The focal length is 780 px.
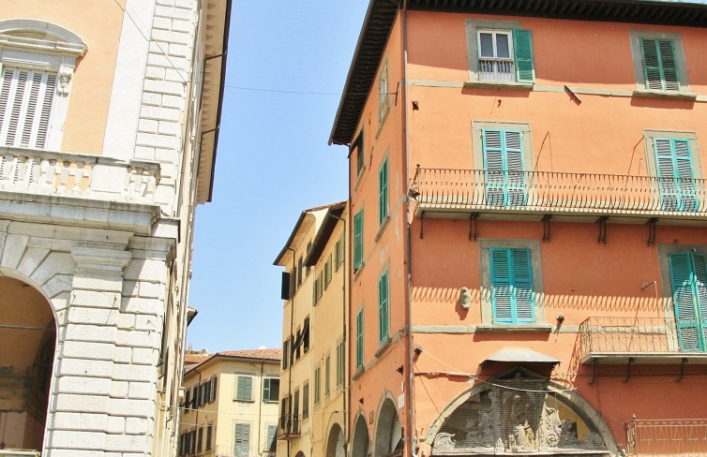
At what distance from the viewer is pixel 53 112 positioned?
15011 mm

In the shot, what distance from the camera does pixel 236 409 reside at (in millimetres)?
52639

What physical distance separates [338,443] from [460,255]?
12301 mm

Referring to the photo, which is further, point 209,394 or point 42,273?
point 209,394

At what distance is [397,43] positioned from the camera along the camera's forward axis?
69.6 ft

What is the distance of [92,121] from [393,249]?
27.7 ft

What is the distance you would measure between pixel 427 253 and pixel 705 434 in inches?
308

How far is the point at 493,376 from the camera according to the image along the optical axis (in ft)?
58.6

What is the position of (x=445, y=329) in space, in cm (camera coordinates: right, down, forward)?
(217, 237, 1826)

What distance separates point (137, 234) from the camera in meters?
14.1

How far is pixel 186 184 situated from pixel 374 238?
561cm

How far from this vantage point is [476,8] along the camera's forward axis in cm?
2110

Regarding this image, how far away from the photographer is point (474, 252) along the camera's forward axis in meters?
18.9

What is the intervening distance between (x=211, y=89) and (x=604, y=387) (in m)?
16.1

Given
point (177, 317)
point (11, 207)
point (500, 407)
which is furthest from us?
point (177, 317)

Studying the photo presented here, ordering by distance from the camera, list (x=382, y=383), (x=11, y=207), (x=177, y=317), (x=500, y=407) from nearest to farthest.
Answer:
(x=11, y=207)
(x=500, y=407)
(x=382, y=383)
(x=177, y=317)

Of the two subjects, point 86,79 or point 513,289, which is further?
point 513,289

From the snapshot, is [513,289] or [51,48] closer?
[51,48]

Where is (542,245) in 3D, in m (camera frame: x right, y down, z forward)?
(4.65, 0.43, 19.06)

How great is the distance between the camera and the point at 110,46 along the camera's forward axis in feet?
51.5

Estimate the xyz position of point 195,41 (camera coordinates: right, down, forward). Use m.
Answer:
(-3.36, -3.99, 17.13)

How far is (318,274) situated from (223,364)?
20629 millimetres

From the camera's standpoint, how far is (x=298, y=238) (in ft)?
133
